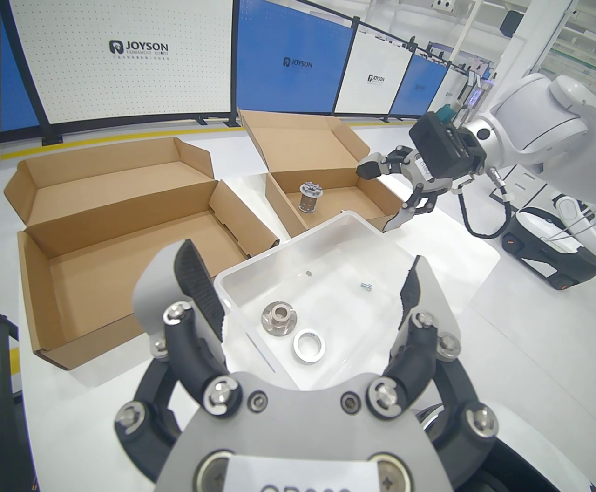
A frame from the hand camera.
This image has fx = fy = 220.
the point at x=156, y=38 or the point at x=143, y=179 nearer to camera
point at x=143, y=179
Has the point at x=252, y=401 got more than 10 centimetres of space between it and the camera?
No
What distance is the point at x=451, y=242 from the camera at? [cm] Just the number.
60.1
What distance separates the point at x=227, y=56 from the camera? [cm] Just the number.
153.2
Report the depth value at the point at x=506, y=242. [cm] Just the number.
166.0
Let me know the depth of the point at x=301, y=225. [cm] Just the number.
42.7
